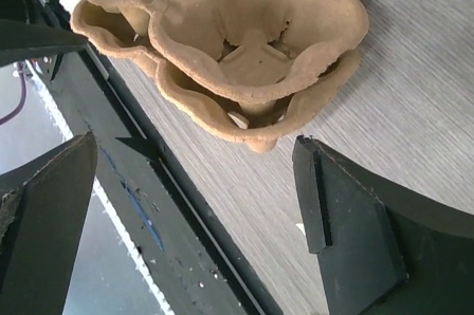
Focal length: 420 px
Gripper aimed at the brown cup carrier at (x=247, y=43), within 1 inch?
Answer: no
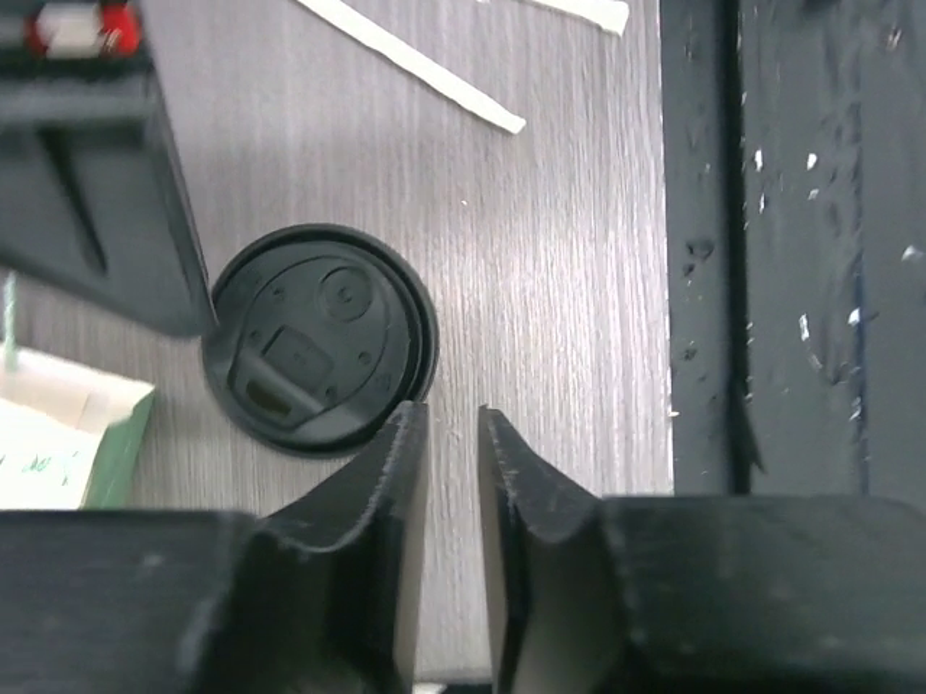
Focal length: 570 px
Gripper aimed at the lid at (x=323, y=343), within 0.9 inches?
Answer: no
